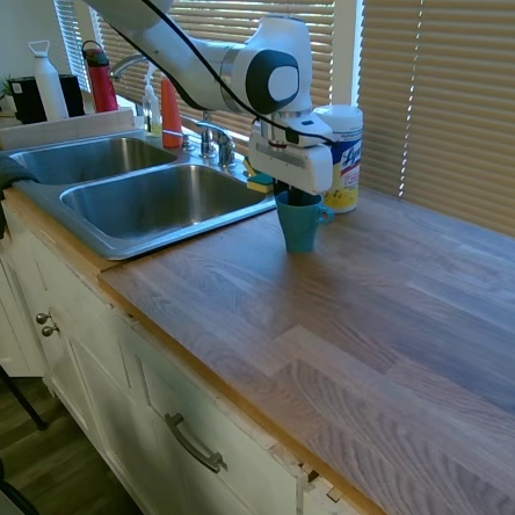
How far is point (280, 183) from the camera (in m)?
0.82
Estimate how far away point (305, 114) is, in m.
0.72
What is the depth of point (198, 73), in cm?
64.3
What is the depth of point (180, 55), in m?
0.63
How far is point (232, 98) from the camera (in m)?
0.63
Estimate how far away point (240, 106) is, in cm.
63.9
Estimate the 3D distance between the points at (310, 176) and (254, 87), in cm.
17.0
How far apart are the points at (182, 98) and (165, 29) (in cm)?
10.8
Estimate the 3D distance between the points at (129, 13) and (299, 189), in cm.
39.5
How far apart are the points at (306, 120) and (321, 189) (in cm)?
11.2
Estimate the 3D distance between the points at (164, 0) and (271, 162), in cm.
36.8
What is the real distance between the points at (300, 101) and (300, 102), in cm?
0.2
